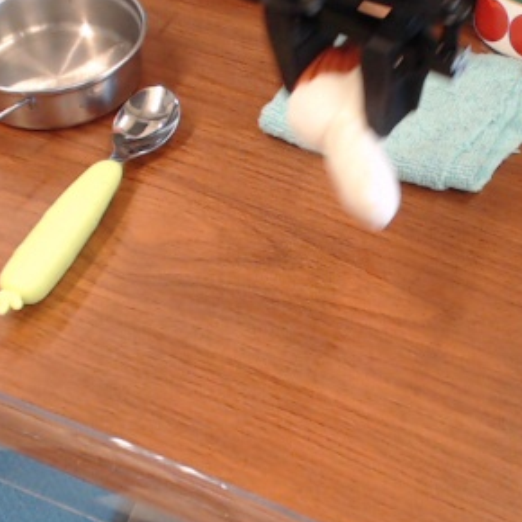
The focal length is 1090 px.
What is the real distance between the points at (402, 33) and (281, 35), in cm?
5.4
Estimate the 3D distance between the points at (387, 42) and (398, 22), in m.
0.009
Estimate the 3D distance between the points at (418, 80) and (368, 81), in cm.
2.7
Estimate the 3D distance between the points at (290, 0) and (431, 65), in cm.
6.4
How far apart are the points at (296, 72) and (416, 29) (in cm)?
6.0
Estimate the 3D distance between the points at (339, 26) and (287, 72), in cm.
3.4
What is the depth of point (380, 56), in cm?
39.5
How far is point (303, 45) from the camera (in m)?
0.432
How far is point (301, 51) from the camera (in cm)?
43.2
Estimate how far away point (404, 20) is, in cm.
39.5
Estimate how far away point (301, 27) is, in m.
0.426
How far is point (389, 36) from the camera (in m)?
0.394
